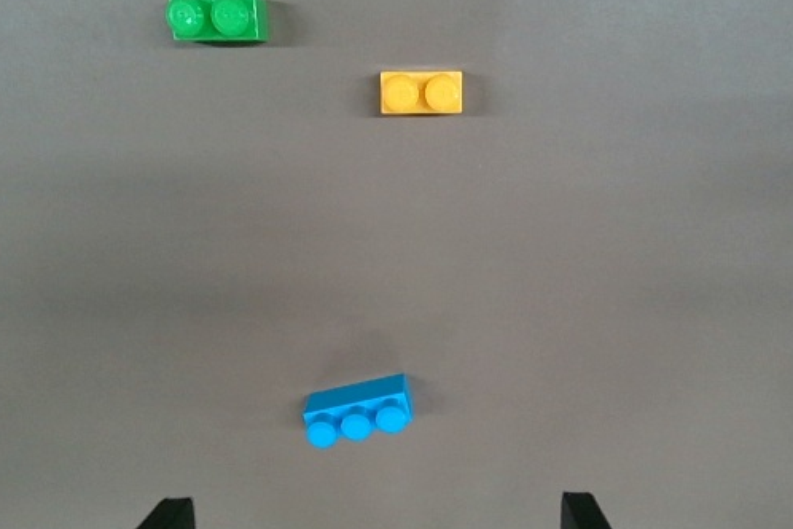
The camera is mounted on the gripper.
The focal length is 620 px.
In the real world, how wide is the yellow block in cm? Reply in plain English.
Somewhere near 3.1 centimetres.
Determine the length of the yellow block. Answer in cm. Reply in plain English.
I'd put the yellow block at 5.9 centimetres.
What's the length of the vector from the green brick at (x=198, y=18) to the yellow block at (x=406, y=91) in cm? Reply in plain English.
The distance is about 15.7 centimetres.
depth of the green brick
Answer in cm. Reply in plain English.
I'd estimate 43.7 centimetres.
